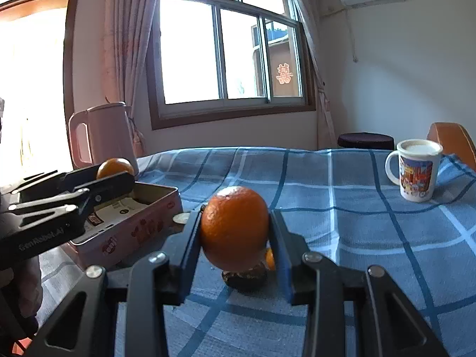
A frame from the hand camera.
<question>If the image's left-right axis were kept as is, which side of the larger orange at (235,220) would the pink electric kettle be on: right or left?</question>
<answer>left</answer>
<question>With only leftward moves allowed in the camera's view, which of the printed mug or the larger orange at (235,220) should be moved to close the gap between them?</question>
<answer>the printed mug</answer>
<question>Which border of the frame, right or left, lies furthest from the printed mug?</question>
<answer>left</answer>
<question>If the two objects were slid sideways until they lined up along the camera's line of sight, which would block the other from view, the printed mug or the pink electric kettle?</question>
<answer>the printed mug</answer>
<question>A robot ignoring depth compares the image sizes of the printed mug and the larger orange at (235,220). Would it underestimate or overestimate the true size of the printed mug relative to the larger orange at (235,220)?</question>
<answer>underestimate</answer>
